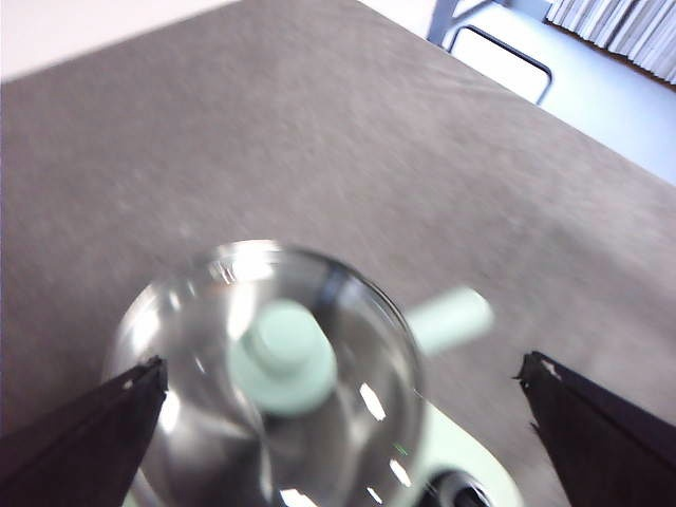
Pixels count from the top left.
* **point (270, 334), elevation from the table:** 0.19 m
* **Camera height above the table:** 0.37 m
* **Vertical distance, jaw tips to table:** 0.26 m
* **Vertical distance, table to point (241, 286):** 0.15 m
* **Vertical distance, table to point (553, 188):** 0.00 m
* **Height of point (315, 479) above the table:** 0.14 m
